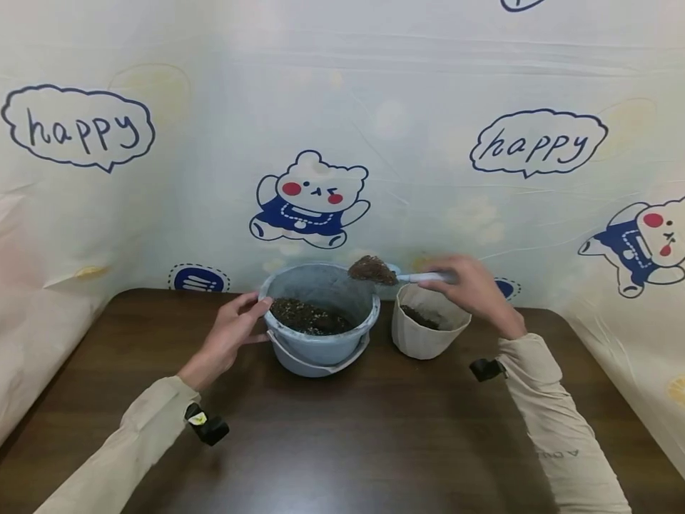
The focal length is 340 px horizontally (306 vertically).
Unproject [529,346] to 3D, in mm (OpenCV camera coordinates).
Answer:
(226, 120, 402)

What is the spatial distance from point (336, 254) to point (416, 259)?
160mm

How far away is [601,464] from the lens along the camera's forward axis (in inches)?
13.81

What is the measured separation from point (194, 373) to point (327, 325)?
12.11 inches

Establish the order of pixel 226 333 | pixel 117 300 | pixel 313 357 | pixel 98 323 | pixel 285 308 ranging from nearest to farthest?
pixel 226 333 < pixel 313 357 < pixel 285 308 < pixel 98 323 < pixel 117 300

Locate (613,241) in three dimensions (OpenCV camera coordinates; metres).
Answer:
(0.522, -0.032, 0.638)

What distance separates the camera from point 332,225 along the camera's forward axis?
0.60 metres

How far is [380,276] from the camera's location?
514 mm

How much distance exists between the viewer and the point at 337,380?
0.59 metres

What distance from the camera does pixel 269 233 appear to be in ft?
2.00

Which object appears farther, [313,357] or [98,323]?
[98,323]

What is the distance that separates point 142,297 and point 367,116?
626 millimetres

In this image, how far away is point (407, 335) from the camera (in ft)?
1.99

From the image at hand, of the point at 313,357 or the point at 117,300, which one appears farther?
the point at 117,300

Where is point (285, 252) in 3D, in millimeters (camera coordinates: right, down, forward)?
(-110, -9, 646)

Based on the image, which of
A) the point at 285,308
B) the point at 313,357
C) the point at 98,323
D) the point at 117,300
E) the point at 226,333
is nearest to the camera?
the point at 226,333

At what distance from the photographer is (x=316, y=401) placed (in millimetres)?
562

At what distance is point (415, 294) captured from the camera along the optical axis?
2.281 feet

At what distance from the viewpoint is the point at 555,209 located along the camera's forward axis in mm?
587

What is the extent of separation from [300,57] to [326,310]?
0.47 meters

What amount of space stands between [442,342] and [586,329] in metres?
0.38

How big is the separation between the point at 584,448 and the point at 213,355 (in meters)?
0.43
